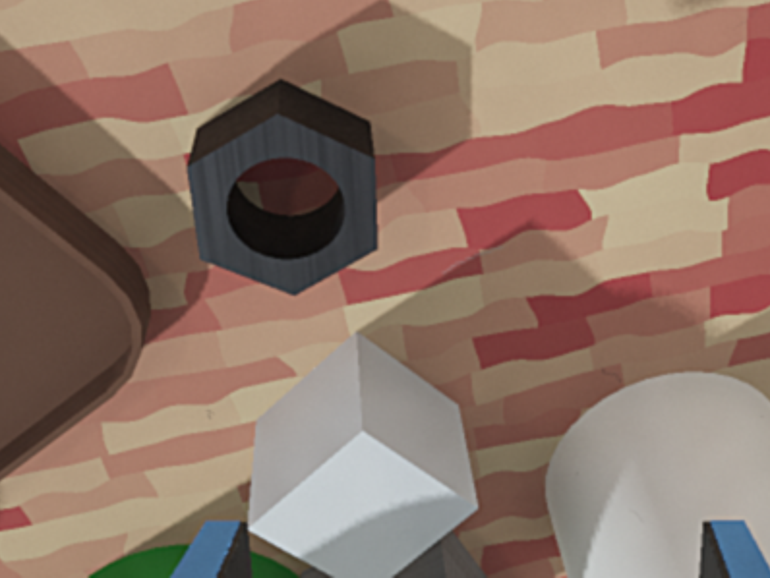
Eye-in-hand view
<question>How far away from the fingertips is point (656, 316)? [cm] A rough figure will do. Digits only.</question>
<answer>11</answer>
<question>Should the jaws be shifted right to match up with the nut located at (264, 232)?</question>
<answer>No.</answer>
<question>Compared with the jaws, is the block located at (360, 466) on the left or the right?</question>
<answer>left</answer>
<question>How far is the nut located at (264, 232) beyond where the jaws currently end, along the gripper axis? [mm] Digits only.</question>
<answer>68</answer>
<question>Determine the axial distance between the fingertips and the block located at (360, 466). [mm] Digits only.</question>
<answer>55</answer>
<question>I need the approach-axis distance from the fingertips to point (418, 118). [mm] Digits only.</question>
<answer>79</answer>
